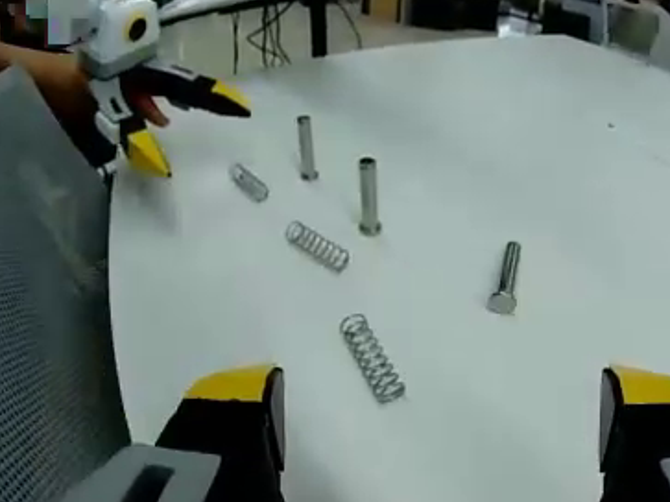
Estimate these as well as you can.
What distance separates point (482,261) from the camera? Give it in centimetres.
25.7 centimetres
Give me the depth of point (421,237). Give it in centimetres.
28.4 centimetres
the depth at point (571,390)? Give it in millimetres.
173 millimetres
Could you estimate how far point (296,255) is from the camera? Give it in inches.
11.2 inches
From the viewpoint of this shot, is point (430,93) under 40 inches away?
yes
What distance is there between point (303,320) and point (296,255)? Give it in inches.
2.4 inches
